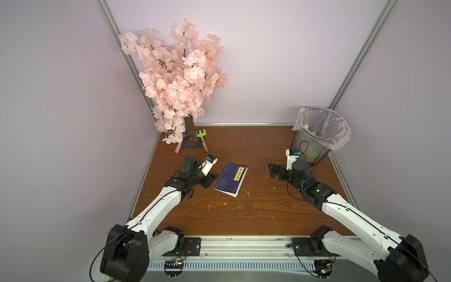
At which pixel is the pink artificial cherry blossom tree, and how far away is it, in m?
(183, 73), 0.631 m
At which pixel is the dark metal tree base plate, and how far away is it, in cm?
(188, 142), 113.1 cm
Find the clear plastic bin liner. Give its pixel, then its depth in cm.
(329, 128), 93.6 cm
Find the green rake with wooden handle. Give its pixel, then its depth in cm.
(200, 134), 116.0 cm
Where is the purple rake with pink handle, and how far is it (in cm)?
(177, 149), 107.5 cm
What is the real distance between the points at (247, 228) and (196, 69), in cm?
72.2
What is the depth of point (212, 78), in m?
0.784
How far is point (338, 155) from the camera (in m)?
1.106
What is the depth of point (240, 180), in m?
0.918
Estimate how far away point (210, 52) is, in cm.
79.6
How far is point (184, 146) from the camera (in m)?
1.114
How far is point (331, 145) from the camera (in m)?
0.803
